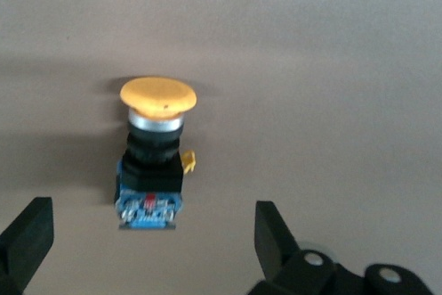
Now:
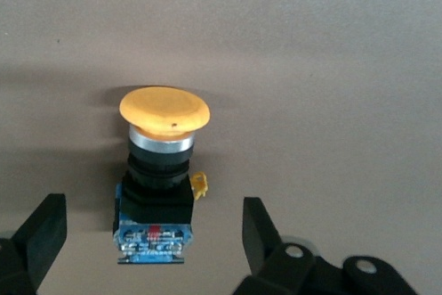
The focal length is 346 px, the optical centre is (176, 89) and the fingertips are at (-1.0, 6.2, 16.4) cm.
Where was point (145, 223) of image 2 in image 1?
[142, 191]
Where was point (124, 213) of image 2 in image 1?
[124, 184]
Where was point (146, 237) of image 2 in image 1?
[143, 204]
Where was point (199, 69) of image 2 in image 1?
[188, 62]
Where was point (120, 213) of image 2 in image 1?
[121, 185]
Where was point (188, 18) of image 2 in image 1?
[178, 18]
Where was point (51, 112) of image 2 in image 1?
[60, 99]
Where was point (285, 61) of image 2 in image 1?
[262, 55]
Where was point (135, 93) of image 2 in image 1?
[134, 81]
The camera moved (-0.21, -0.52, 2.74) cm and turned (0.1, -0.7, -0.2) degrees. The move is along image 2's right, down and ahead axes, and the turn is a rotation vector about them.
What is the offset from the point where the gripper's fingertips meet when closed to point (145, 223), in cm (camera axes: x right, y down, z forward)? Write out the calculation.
Same point in image 1: (142, 191)
Lens distortion: small
Corrected for the turn = (142, 191) rotated by (-0.1, 0.7, 0.2) degrees = (146, 191)
Parallax in y = 191 - 223 = -32 px
Pixels from centre = 191 - 89 = 102 px
Depth = (focal length · move down - pixels from centre · move ahead) / parallax = (346 · (-0.52) - 102 · 2.74) / (-32) = (-179.92 - 279.48) / (-32) = -459.4 / (-32) = 14.4 cm
Right of the camera = (x - centre x) · depth / focal length = (145 - 176) · 14.4 / 346 = -1.3 cm
Down from the camera = (y - centre y) · depth / focal length = (223 - 89) · 14.4 / 346 = 5.6 cm
Offset = (right, down, depth) - fingertips = (-1.3, 5.6, 14.4) - (-1.0, 6.2, 16.4) = (-0.3, -0.6, -2.0) cm
If I closed now, would that point be between the fingertips? yes
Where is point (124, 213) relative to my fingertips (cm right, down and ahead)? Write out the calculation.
Same point in image 1: (124, 184)
Lens distortion: small
Corrected for the turn = (124, 184) rotated by (-0.1, 0.7, 0.2) degrees = (128, 184)
Parallax in y = 184 - 213 = -29 px
Pixels from centre = 184 - 89 = 95 px
Depth = (focal length · move down - pixels from centre · move ahead) / parallax = (346 · (-0.52) - 95 · 2.74) / (-29) = (-179.92 - 260.3) / (-29) = -440.22 / (-29) = 15.2 cm
Right of the camera = (x - centre x) · depth / focal length = (124 - 176) · 15.2 / 346 = -2.3 cm
Down from the camera = (y - centre y) · depth / focal length = (213 - 89) · 15.2 / 346 = 5.4 cm
Offset = (right, down, depth) - fingertips = (-2.3, 5.4, 15.2) - (-1.0, 6.2, 16.4) = (-1.3, -0.8, -1.2) cm
If I closed now, would that point be between the fingertips? yes
